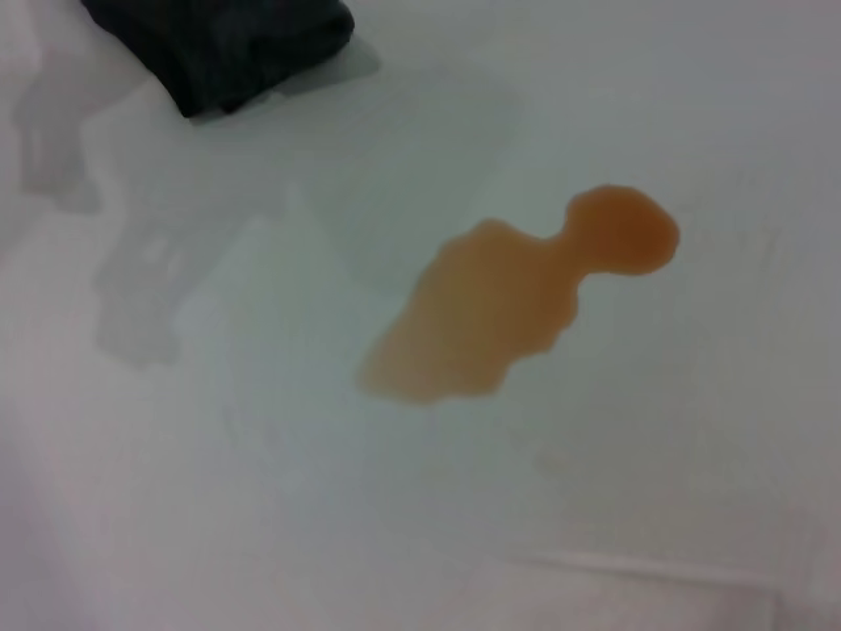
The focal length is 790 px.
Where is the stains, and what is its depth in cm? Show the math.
Position in the image: (513, 297)
Endpoints: (370, 390), (640, 192)
Size in the image = √((640 − 370)² + (390 − 192)²) = 335 px
Physical size ≈ 12.5 cm
Depth = focal length × physical size ÷ size in the image = 790 × 12.5 ÷ 335 = 29.5 cm
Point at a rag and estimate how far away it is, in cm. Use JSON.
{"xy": [222, 47], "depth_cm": 31.7}
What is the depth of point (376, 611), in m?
0.241
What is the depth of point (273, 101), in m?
0.335
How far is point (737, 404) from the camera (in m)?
0.261
